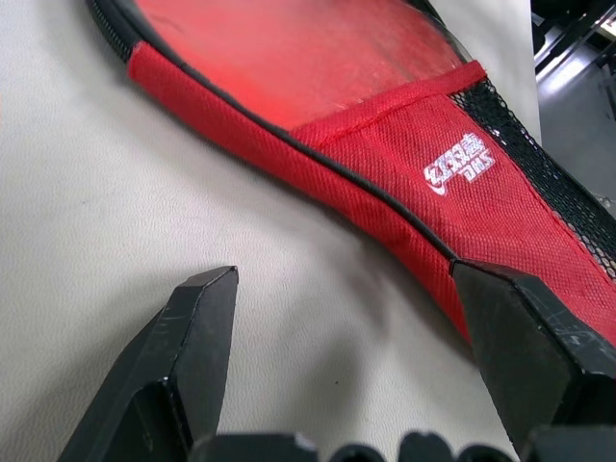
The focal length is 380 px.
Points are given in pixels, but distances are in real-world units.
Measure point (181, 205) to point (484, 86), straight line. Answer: 16.7 centimetres
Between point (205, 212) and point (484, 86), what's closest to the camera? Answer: point (205, 212)
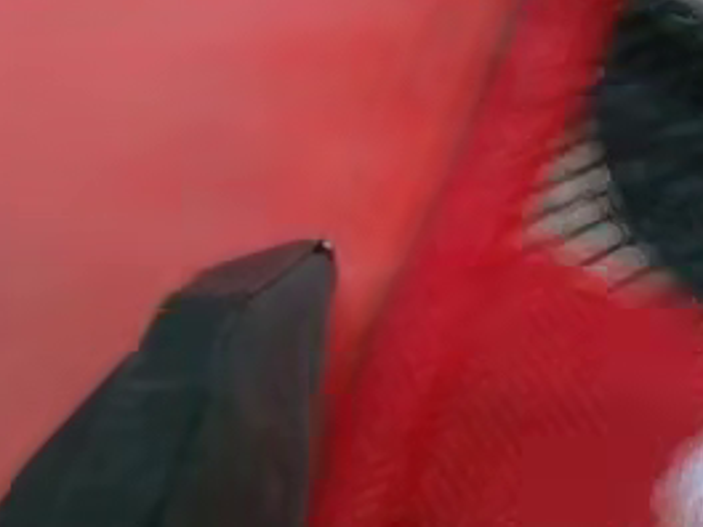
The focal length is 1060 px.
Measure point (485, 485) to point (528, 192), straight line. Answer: 3.2 centimetres
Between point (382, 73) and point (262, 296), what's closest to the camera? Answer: point (262, 296)
